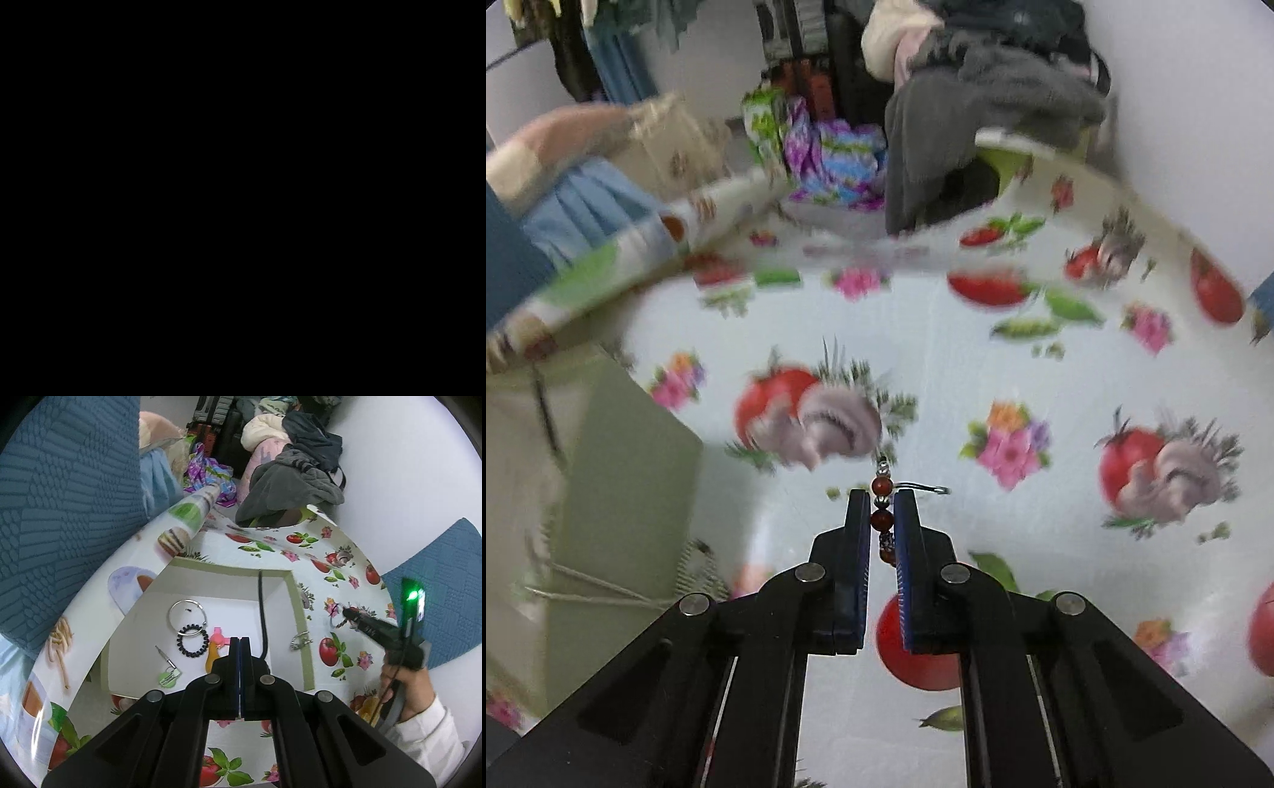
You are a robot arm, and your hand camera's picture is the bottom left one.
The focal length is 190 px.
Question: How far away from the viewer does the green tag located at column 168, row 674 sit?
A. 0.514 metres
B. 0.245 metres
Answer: B

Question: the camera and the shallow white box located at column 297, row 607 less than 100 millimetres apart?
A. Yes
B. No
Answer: B

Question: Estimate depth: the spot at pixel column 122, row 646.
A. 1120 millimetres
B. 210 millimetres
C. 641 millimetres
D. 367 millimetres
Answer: B

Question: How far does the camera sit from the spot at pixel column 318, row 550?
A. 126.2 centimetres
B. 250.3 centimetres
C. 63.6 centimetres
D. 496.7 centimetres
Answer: C

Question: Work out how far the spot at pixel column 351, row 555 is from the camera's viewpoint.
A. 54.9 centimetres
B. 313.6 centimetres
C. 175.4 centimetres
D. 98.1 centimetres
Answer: A

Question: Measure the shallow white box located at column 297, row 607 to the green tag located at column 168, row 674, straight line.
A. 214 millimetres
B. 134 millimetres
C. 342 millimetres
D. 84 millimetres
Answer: A

